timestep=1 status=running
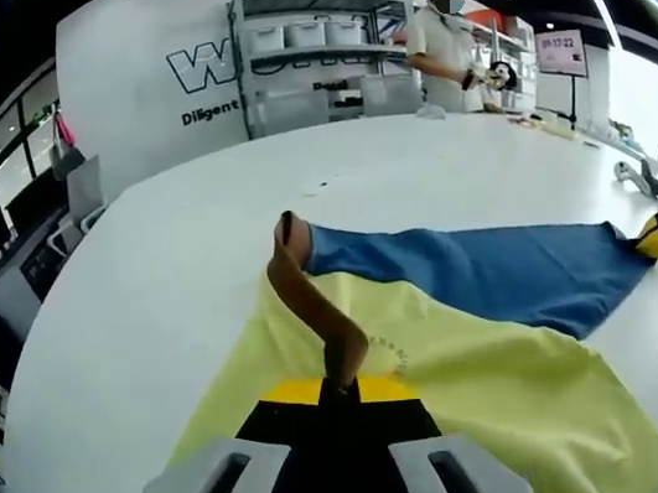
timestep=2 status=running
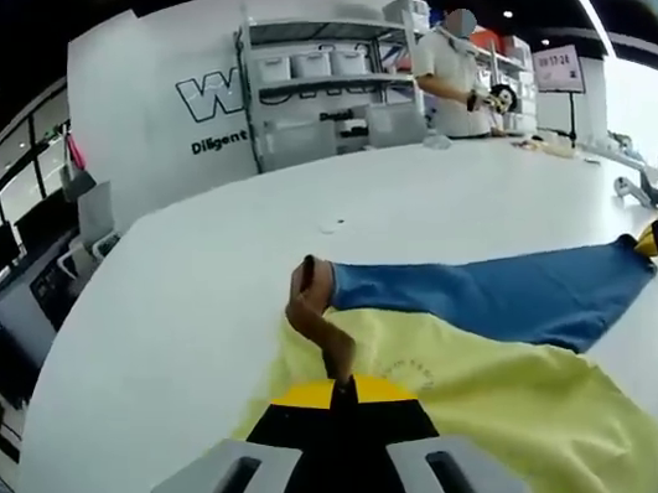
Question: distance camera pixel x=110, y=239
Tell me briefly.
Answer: The camera sees pixel x=110, y=239 at a depth of 124.0 centimetres.

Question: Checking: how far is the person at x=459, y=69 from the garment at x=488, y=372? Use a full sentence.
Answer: Going straight from the person at x=459, y=69 to the garment at x=488, y=372 covers 152.4 centimetres.

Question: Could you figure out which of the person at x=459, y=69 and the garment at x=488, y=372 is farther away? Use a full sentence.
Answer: Of the person at x=459, y=69 and the garment at x=488, y=372, the one farther from the camera is the person.

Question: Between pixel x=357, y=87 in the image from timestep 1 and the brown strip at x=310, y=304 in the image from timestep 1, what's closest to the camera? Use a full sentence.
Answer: Of pixel x=357, y=87 in the image from timestep 1 and the brown strip at x=310, y=304 in the image from timestep 1, nearest the camera position is the brown strip at x=310, y=304 in the image from timestep 1.

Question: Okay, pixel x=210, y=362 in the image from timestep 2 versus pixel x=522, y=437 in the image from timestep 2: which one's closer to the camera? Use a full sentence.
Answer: Between pixel x=210, y=362 in the image from timestep 2 and pixel x=522, y=437 in the image from timestep 2, the one more in the foreground is pixel x=522, y=437 in the image from timestep 2.

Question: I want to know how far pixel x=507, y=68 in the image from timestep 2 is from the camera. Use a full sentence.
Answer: The camera depth at pixel x=507, y=68 in the image from timestep 2 is 284.7 centimetres.

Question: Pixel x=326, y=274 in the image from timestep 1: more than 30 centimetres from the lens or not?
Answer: no

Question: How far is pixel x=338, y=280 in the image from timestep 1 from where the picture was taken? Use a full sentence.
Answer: Looking through the camera, pixel x=338, y=280 in the image from timestep 1 is about 16.9 centimetres away.

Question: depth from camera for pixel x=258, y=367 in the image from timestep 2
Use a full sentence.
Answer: From the look of it, pixel x=258, y=367 in the image from timestep 2 is 16.6 centimetres from the camera.

